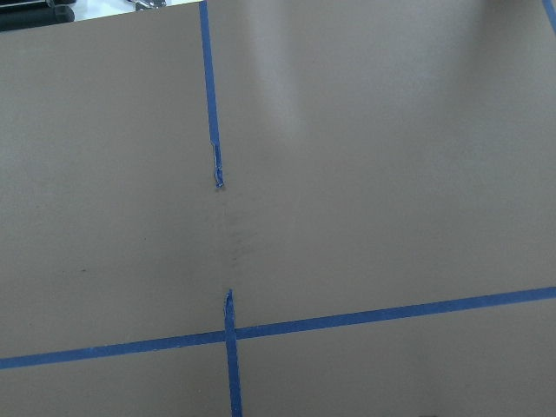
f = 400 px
- What is the distance between the surface at [93, 138] and the surface at [231, 294], measured point to point?
a: 0.149 m b: 0.240 m
- b
- Estimate the camera's range to the surface at [210, 90].
a: 0.463 m b: 0.231 m
- a
- How far away does the surface at [537, 363] sit from the point where this was shot?
a: 0.245 m b: 0.171 m c: 0.350 m
- c
- Distance of the surface at [534, 391] from the lens?
a: 0.724 m b: 3.207 m c: 0.344 m d: 1.524 m
- c
- Who's closer to the camera, the surface at [93, 138] or the surface at [385, 290]?
a: the surface at [93, 138] b: the surface at [385, 290]
- b
